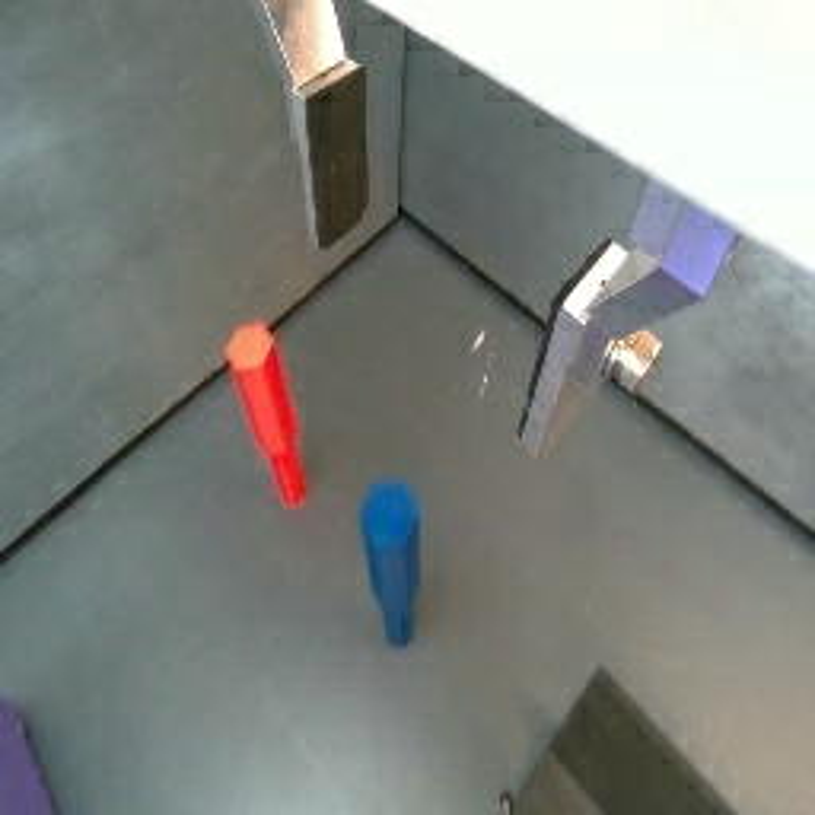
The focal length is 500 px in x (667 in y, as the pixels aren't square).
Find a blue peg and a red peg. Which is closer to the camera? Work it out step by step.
Blue peg: pixel (389, 561), depth: about 19.5 cm
Red peg: pixel (269, 415), depth: about 25.0 cm
Comparison: 19.5 < 25.0
Closer: blue peg
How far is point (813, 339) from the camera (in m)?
0.28
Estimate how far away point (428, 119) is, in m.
0.39
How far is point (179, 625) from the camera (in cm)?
27.6
